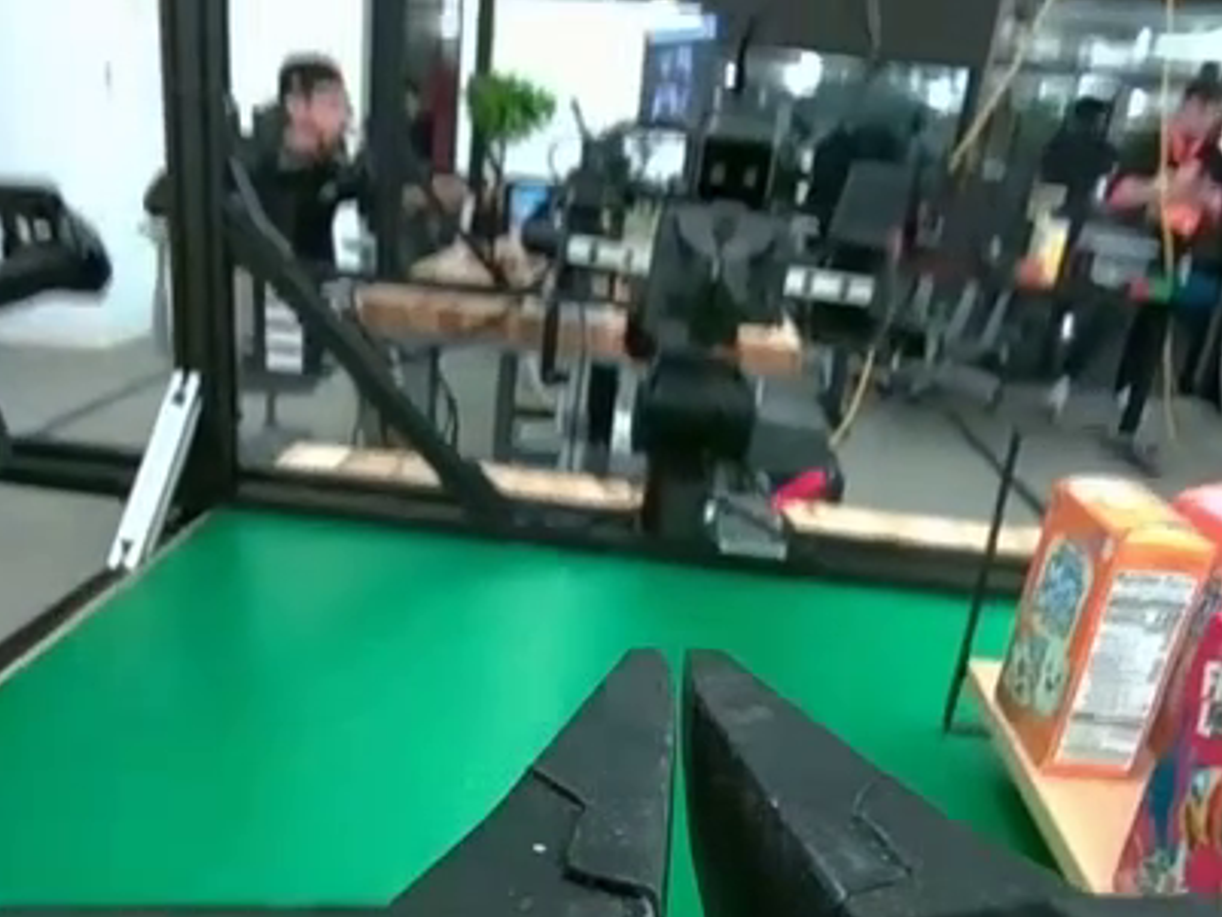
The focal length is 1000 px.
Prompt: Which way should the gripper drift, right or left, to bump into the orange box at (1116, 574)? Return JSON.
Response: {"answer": "right"}

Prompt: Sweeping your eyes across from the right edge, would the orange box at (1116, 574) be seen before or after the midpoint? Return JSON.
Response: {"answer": "before"}

